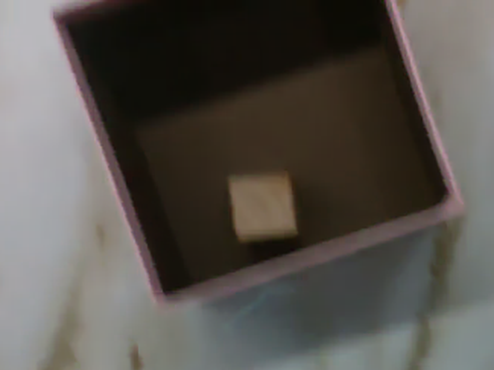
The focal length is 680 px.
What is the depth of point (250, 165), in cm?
36.9
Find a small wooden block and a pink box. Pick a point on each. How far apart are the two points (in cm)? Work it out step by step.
Small wooden block: pixel (263, 206), depth ≈ 34.0 cm
Pink box: pixel (236, 86), depth ≈ 36.6 cm
Offset in the image plane ≈ 6.8 cm
Depth offset = 36.6 - 34.0 = 2.6 cm
Straight-line distance = sqrt(offset in the image plane^2 + depth offset^2) = sqrt(6.8^2 + 2.6^2) = 7.3 cm
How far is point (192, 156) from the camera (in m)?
0.369
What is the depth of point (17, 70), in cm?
36.9
